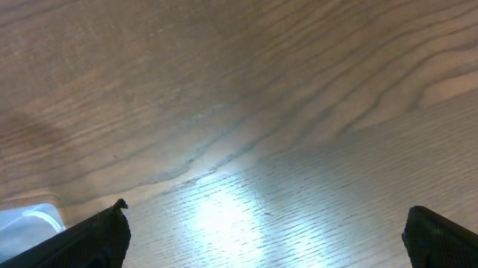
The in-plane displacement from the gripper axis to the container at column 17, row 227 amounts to 25.9 cm left and 15.2 cm down.
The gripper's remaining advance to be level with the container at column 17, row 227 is 15.4 cm.
